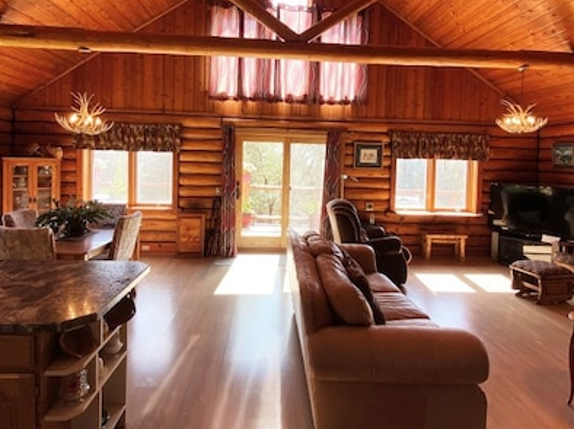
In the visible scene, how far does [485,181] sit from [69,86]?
7269 mm

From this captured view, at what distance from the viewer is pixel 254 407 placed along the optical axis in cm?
299

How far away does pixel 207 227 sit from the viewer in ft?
24.3

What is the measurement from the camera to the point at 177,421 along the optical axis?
2.83 m

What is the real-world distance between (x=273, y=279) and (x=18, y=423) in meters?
4.05

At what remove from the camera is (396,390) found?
2.55 meters

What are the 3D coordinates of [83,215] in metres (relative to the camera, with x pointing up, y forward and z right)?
(0.00, 4.43, -2.04)

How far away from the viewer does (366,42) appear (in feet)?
22.7

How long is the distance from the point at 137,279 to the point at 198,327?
1.91 m

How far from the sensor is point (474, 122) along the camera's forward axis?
7.40 metres

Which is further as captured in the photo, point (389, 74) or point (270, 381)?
point (389, 74)

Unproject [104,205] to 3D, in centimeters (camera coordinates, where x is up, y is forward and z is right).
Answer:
(13, 548, -228)

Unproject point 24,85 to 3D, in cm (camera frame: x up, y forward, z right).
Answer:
(198, 648, -397)

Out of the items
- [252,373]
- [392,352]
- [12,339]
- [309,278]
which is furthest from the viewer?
[252,373]

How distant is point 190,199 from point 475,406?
5739mm

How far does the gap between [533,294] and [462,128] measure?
10.5ft

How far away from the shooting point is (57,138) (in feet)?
23.4

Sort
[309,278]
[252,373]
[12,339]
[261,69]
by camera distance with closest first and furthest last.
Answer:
1. [12,339]
2. [309,278]
3. [252,373]
4. [261,69]

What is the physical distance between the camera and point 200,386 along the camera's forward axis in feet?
10.6

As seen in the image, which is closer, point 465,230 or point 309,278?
point 309,278

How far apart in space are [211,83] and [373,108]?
2754 mm

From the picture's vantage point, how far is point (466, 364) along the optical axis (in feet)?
8.18

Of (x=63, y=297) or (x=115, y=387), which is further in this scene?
(x=115, y=387)
